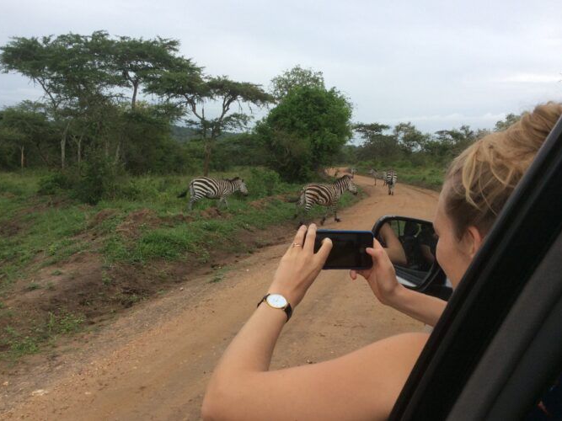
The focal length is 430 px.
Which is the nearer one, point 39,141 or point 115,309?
point 115,309

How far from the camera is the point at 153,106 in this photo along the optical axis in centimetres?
2192

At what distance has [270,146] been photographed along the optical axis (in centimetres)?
2145

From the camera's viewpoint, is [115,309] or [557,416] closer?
[557,416]

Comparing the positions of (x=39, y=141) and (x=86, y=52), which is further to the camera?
(x=39, y=141)

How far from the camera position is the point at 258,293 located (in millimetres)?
5497

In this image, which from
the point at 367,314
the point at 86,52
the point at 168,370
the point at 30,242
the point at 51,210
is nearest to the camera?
the point at 168,370

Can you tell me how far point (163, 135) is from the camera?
2453 centimetres

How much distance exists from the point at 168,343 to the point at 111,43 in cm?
2085

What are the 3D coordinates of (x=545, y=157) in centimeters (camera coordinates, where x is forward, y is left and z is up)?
(74, -45, 9)

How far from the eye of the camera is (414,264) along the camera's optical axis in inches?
94.4

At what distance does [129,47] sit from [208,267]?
17.8 meters

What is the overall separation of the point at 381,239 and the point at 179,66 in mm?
23719

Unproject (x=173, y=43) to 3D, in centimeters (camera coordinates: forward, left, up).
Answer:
(2383, 589, 920)

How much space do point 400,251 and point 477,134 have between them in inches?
35.4

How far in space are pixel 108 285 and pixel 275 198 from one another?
360 inches

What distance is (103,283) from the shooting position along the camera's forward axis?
239 inches

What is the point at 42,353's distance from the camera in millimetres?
4217

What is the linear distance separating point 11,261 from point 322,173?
17437 millimetres

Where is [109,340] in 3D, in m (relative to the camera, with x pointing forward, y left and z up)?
(4.42, 1.75, -1.33)

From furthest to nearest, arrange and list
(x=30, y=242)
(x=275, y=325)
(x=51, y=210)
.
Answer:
(x=51, y=210) → (x=30, y=242) → (x=275, y=325)

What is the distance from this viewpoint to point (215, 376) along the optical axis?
109cm

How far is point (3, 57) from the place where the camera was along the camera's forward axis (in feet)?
70.1
